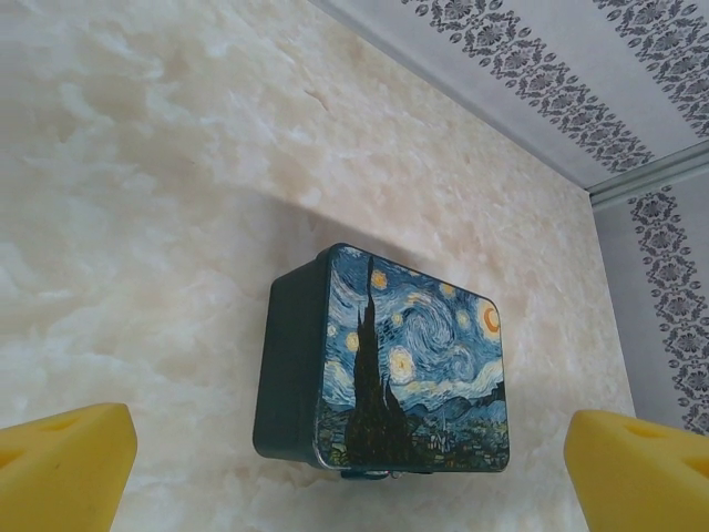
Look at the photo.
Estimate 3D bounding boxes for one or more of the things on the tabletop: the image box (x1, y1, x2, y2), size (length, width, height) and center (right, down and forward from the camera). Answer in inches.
dark green tin box: [254, 244, 508, 475]; [6.6, 4.9, 3.0]; [0.9, 3.0, 12.3] in

